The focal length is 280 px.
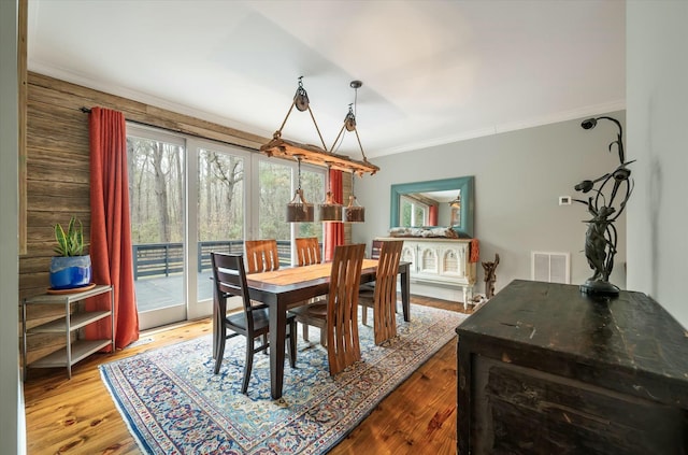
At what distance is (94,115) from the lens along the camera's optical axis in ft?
8.27

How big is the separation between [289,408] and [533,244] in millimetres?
3453

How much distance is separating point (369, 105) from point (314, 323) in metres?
2.38

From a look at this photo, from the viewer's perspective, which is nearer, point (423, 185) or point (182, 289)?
point (182, 289)

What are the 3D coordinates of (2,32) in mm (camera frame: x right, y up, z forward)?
(-1062, 605, 870)

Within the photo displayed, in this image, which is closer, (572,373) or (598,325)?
(572,373)

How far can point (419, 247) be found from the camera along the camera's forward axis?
169 inches

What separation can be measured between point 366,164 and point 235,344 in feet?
7.11

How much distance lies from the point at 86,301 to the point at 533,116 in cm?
520

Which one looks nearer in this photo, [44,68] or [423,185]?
[44,68]

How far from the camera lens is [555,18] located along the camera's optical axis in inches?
71.2

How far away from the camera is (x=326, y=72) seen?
8.05 ft

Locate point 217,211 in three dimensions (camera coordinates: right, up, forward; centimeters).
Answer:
(-161, 21, 356)

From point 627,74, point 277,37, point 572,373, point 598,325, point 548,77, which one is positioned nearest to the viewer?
point 572,373

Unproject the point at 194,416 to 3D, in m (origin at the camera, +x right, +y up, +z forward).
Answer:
(-0.90, -1.14, 1.68)

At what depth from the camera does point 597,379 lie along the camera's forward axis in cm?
58

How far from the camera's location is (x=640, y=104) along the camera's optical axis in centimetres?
131

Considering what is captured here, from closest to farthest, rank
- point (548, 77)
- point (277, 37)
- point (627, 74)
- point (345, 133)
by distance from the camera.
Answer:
point (627, 74), point (277, 37), point (548, 77), point (345, 133)

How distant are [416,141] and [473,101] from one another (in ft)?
4.90

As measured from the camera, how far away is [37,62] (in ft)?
7.47

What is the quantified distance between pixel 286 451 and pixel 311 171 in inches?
159

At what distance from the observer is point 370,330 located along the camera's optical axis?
3043mm

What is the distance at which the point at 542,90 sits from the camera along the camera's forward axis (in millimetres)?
2797
